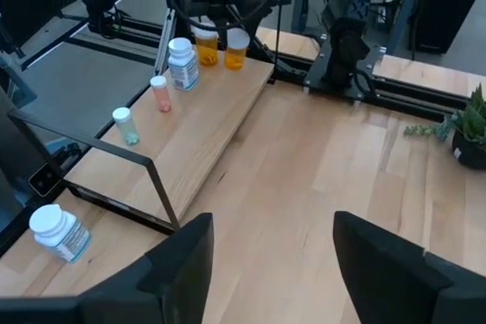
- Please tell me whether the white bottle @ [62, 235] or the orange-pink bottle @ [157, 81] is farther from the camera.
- the orange-pink bottle
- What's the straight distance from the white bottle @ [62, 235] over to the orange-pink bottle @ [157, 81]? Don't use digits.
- two hundred eighty-one millimetres
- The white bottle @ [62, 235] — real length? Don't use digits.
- eighty-seven millimetres
